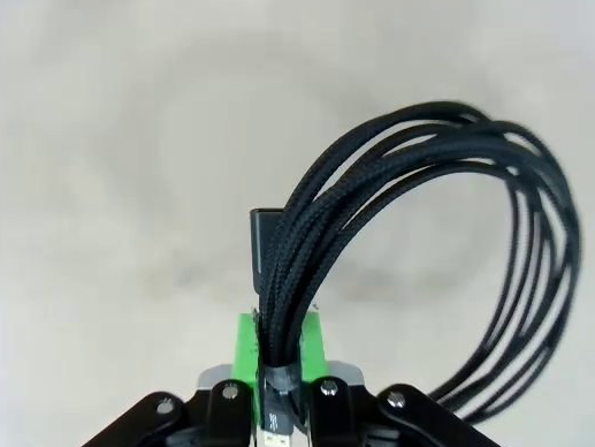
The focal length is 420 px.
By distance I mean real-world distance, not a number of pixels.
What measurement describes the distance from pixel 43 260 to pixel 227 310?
12.4 cm

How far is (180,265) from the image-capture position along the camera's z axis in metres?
0.238

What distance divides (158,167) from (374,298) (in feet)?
0.491

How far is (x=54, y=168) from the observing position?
21.9 cm

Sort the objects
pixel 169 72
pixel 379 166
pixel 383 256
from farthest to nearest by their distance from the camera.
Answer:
pixel 383 256 > pixel 169 72 > pixel 379 166

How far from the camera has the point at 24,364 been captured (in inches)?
9.69

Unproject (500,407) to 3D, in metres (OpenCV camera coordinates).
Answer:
(0.161, 0.142, 0.279)

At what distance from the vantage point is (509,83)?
0.734 feet

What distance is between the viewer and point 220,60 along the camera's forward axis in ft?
0.694

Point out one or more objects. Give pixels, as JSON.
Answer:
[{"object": "cable coil", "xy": [433, 254]}]

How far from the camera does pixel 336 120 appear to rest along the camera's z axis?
0.734 ft

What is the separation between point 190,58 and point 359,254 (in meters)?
0.147

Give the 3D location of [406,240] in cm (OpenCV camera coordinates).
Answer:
(6.5, 1.0, 24.3)

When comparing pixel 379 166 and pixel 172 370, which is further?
pixel 172 370

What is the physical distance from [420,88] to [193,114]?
12.8 cm

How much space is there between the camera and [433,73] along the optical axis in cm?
22.0

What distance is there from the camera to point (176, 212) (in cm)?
23.0

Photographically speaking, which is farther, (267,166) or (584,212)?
(584,212)
